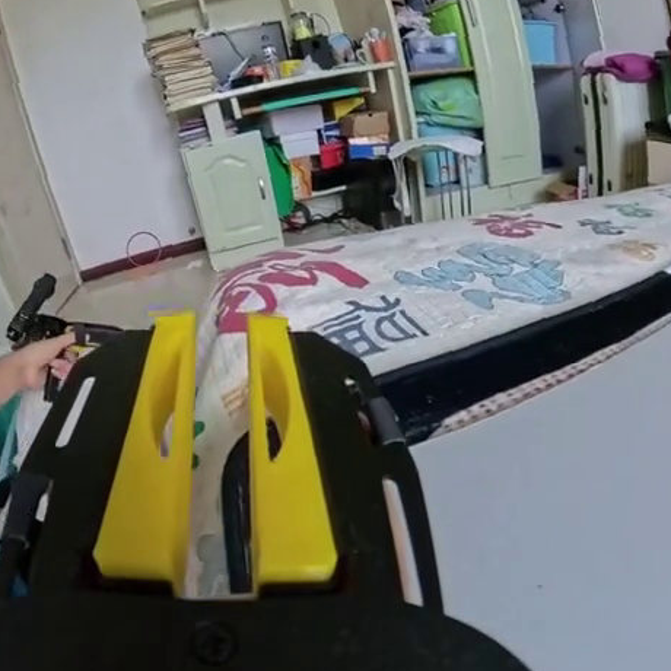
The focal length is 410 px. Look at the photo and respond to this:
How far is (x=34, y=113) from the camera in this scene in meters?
1.744

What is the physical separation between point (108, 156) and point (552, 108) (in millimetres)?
2657

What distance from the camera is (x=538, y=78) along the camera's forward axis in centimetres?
206.9

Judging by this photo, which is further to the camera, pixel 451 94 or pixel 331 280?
pixel 451 94

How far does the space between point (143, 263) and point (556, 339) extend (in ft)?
8.334

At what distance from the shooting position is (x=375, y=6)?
167.8 centimetres

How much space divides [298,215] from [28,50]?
190.8cm

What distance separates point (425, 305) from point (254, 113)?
176.8 centimetres

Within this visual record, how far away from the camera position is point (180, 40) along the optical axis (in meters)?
1.476

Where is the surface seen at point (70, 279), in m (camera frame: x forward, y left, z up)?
(2.122, 1.575, 0.342)

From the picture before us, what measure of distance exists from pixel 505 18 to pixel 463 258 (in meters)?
2.201

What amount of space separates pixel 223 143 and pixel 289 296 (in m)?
1.642

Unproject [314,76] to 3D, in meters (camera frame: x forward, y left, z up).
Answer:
(1.717, 0.039, 1.191)

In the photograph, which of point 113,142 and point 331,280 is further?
point 113,142

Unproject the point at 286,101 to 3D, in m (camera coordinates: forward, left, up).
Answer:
(1.757, 0.180, 1.090)

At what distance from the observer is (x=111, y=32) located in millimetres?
1709

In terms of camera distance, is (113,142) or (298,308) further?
(113,142)

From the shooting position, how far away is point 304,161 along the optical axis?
82.39 inches

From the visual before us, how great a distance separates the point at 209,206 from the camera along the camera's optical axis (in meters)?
1.823

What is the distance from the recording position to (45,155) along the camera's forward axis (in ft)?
6.150

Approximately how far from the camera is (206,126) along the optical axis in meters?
1.750
